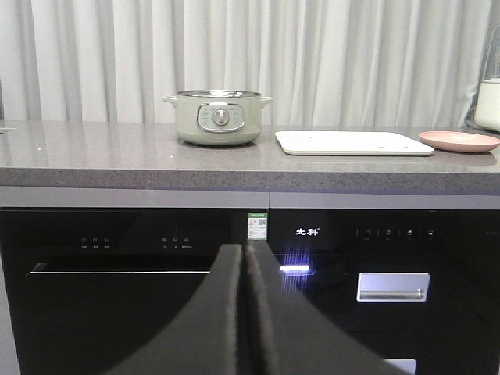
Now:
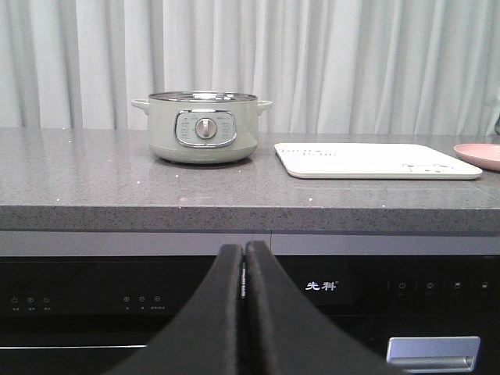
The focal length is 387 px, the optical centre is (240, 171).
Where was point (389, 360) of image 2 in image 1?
[360, 292]
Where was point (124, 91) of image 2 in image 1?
[151, 90]
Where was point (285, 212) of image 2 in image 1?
[279, 175]
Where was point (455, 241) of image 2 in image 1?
[406, 197]
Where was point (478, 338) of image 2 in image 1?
[428, 275]
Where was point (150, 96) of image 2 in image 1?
[177, 93]
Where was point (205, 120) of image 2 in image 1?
[221, 111]
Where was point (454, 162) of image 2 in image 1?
[415, 144]
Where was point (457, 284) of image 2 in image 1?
[409, 232]
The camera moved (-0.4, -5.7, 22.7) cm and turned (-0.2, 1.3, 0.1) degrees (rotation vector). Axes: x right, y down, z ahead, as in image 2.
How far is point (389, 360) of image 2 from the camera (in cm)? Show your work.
Same point in image 1: (360, 292)
Lens distortion: small
Corrected for the turn = (360, 292) rotated by (0.2, -1.3, -0.1) degrees = (351, 290)
Shift in y = 290 - 360 = -70 px
Pixels from centre = 290 - 171 = 119 px
Depth = (focal length * move down - pixels from centre * move ahead) / shift = (387 * (-5.7) - 119 * 22.7) / (-70) = (-2205.9 - 2701.3) / (-70) = -4907.2 / (-70) = 70.1 cm
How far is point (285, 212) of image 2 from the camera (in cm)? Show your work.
Same point in image 1: (279, 175)
Lens distortion: small
Corrected for the turn = (279, 175) rotated by (0.2, -1.3, -0.1) degrees = (270, 174)
Shift in y = 174 - 212 = -38 px
Pixels from centre = 174 - 171 = 3 px
Depth = (focal length * move down - pixels from centre * move ahead) / shift = (387 * (-5.7) - 3 * 22.7) / (-38) = (-2205.9 - 68.1) / (-38) = -2274 / (-38) = 59.8 cm
